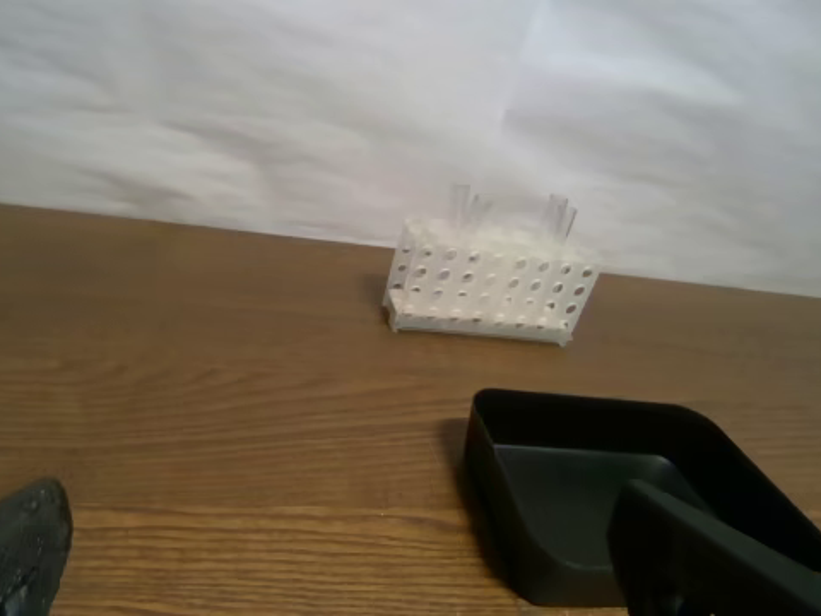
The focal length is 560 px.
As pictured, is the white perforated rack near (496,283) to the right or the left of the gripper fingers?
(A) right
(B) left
A
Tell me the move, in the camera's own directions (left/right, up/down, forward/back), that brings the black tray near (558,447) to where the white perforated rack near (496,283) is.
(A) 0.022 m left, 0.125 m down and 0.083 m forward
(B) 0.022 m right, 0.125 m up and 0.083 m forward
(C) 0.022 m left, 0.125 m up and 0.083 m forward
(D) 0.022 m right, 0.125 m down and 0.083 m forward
C
